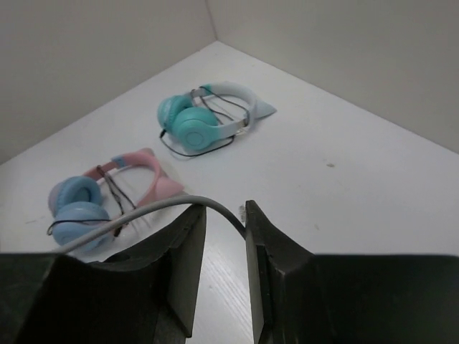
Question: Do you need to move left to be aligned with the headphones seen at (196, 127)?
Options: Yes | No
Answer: Yes

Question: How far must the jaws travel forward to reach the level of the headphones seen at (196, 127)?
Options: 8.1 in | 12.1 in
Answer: 12.1 in

